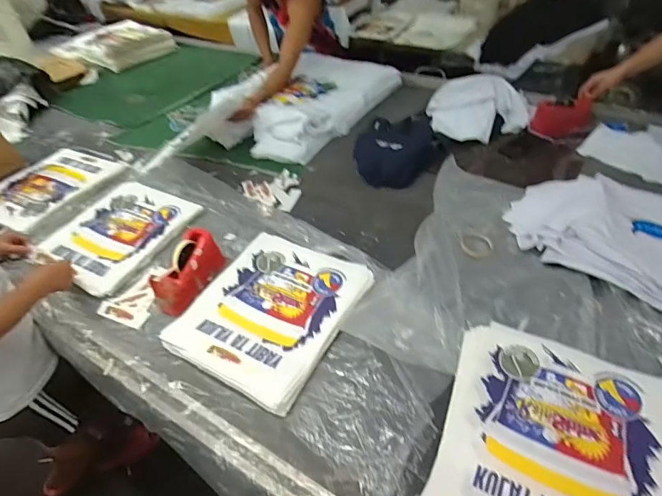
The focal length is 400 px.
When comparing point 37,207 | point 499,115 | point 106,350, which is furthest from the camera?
point 499,115

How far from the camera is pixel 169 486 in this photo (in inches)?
57.06

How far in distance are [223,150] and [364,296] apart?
946 mm

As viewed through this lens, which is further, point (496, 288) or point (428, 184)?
point (428, 184)

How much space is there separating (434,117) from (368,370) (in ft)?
3.58

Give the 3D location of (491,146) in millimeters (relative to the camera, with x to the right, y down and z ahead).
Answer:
(593, -375, 1434)

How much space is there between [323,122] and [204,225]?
0.61 meters

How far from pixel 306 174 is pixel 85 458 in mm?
1283

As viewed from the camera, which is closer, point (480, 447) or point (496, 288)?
point (480, 447)

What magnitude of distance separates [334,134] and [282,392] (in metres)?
1.04

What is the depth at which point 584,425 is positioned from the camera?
66.2 cm

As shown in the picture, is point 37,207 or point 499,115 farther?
point 499,115

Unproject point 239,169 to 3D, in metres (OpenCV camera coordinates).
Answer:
(-0.326, -0.281, 1.447)

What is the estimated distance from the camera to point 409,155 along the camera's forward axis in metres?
1.31

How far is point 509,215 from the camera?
1.11m

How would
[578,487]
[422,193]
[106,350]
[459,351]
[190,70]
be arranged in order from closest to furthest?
[578,487], [459,351], [106,350], [422,193], [190,70]

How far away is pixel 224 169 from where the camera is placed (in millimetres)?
1452

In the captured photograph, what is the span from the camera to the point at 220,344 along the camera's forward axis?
0.86 meters

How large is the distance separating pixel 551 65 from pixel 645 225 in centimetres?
174.7

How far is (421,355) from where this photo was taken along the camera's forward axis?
800 mm

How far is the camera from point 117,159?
1529 mm

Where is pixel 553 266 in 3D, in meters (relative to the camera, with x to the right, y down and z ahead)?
(0.547, 0.046, 0.944)

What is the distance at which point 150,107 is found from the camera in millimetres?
1925
